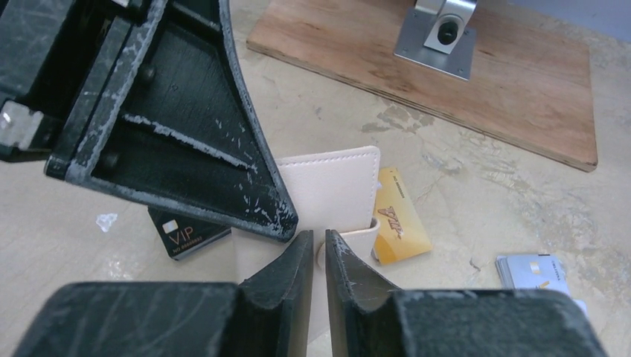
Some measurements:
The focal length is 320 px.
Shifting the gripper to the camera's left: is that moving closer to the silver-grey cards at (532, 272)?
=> no
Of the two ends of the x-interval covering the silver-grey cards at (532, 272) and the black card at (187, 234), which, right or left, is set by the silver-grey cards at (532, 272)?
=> right
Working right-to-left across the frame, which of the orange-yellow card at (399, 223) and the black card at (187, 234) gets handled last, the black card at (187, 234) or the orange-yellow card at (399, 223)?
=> the black card
